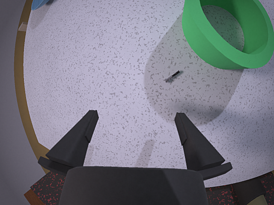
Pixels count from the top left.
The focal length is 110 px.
the bolt distance from viewpoint: 116 mm
the bolt lateral offset from the fingertips: right 38 mm
